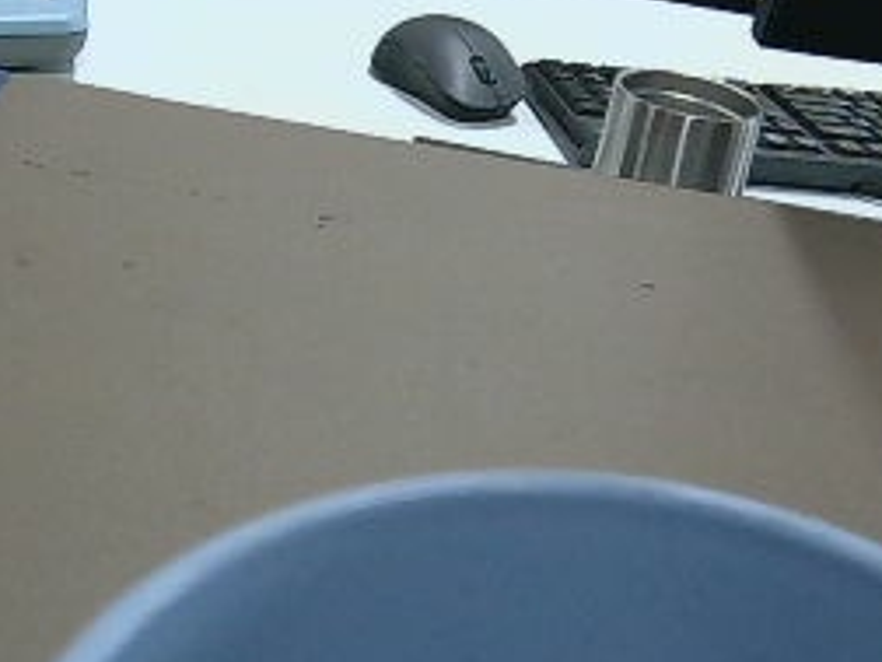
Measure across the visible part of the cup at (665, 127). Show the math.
True size ~ 5.4 cm
Opposite edges: (608, 116), (753, 145)
Apparent size = sqrt((753 - 608)**2 + (145 - 116)**2) = 148 px
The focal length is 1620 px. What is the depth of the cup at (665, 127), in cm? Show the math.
Depth = focal length * true size / apparent size = 1620 * 5.4 / 148 = 59.1 cm
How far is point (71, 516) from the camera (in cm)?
33.5
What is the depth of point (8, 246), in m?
0.44
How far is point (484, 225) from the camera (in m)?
0.51
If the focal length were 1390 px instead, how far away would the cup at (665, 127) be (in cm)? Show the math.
Depth = focal length * true size / apparent size = 1390 * 5.4 / 148 = 50.7 cm
